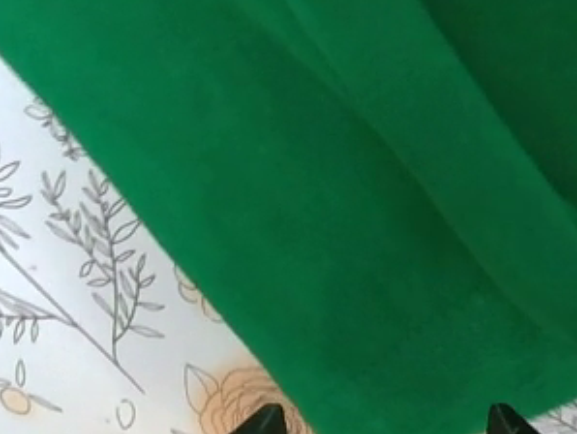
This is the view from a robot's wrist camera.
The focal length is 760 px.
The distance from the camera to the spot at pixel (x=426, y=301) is 16 cm.
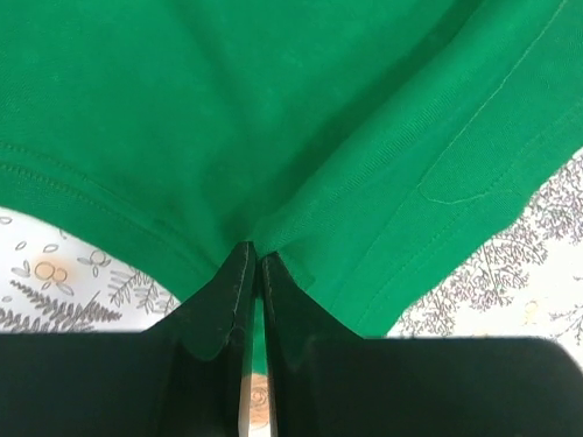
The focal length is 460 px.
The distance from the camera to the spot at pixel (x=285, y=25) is 16 cm.
